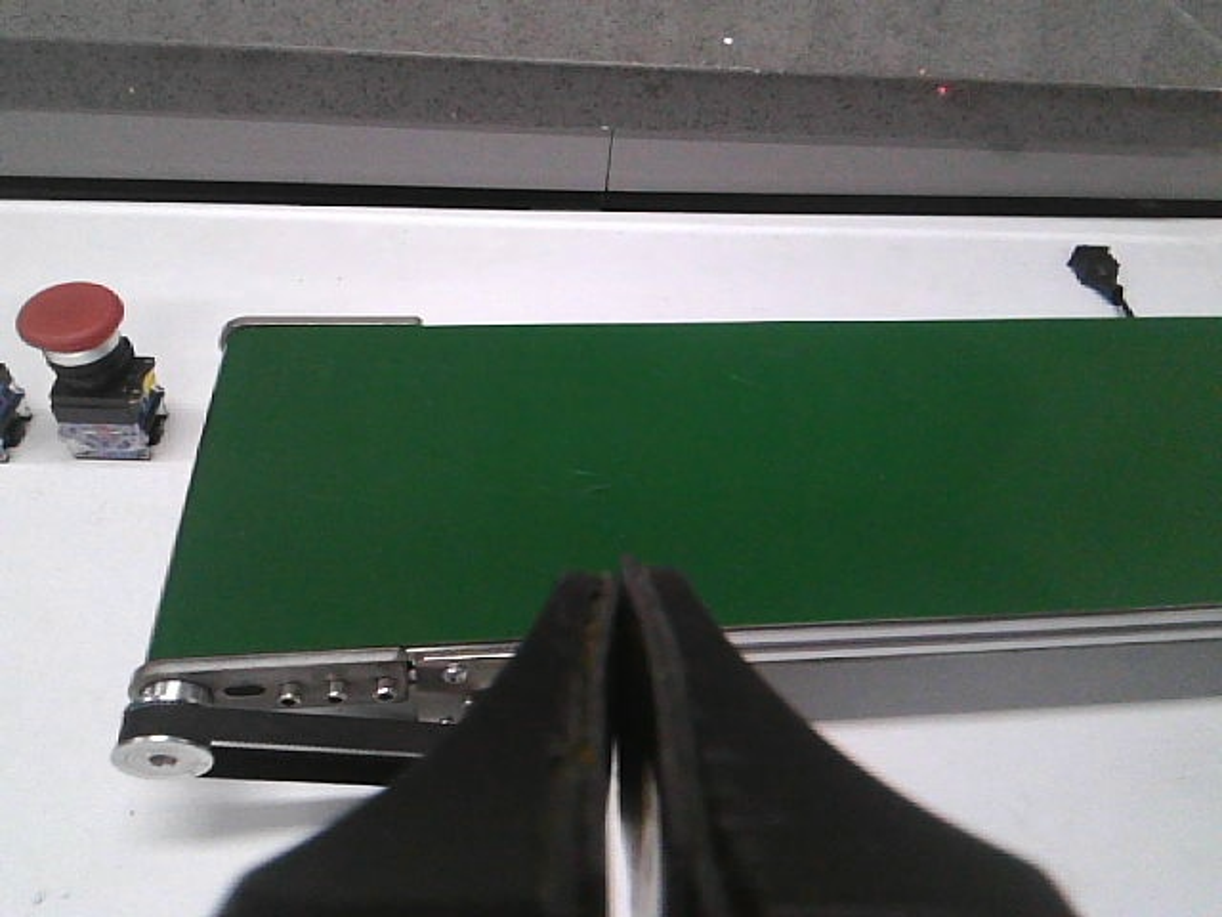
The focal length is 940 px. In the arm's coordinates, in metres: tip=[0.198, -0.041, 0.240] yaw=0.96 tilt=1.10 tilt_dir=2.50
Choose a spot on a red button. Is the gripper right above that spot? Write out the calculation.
Red button: at (69, 316)
Going straight down, the gripper lands: below the image
Error right in the image ~ -0.200 m
Error up in the image ~ 0.228 m
Image right, in the arm's axes = (cos(yaw), sin(yaw)) = (cos(0.96), sin(0.96)) = (0.574, 0.819)
Image up, in the arm's axes = (-sin(yaw), cos(yaw)) = (-0.819, 0.574)
Move = error right * image right + error up * image up = -0.200 * (0.574, 0.819) + 0.228 * (-0.819, 0.574) = (-0.302, -0.033) m
New position = tip + move = (0.198, -0.041) + (-0.302, -0.033) = (-0.104, -0.074) m
Distance to move = sqrt((-0.302)**2 + (-0.033)**2) = 0.304 m
Lined up (within 0.02 m)? 0.304 >= 0.02, so no
